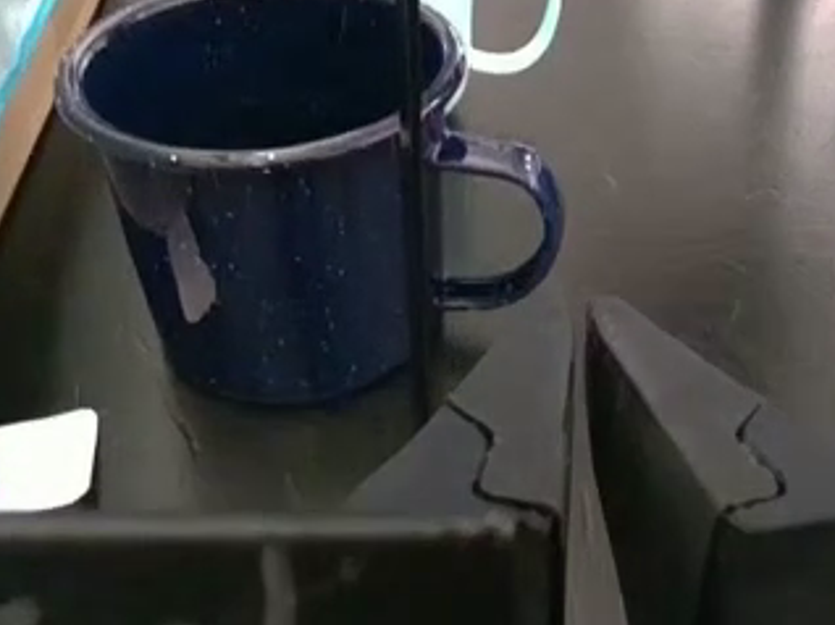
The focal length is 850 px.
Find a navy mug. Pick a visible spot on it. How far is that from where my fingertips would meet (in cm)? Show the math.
Where the fingertips would meet: at (579, 341), depth ≈ 11.0 cm
Navy mug: at (284, 185), depth ≈ 19.1 cm
Ahead = object depth - fingertip depth = 19.1 - 11.0 = 8.1 cm
Right of the fingertips ≈ -5.8 cm
Down from the fingertips ≈ -2.1 cm
Total distance = sqrt(ahead^2 + right^2 + down^2) = sqrt(8.1^2 + (-5.8)^2 + (-2.1)^2) = 10.2 cm
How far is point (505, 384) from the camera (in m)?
0.079
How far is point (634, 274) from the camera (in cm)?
29.0
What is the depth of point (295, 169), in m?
0.188
